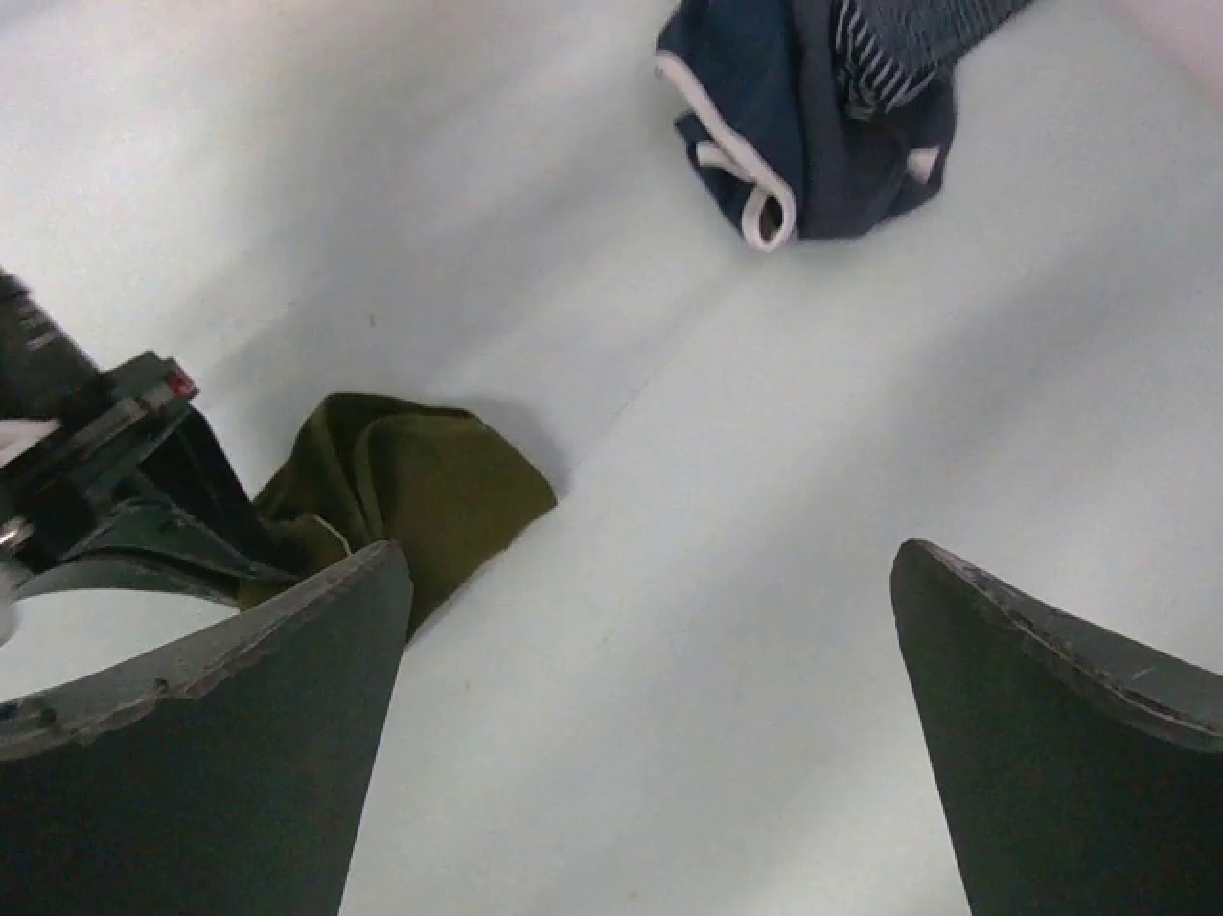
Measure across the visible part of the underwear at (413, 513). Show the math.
Real span ≈ 10.0 cm
Edges: (314, 415), (473, 573)
Span in the image = sqrt((473 - 314)^2 + (573 - 415)^2) = 224 px
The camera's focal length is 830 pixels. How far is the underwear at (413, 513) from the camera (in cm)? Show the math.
Depth = focal length * real span / span in the image = 830 * 10.0 / 224 = 37.1 cm
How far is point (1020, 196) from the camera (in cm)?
44.7
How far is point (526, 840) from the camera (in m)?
0.340
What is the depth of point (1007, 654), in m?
0.102
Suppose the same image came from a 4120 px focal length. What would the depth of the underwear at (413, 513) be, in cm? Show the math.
Depth = focal length * real span / span in the image = 4120 * 10.0 / 224 = 183.9 cm
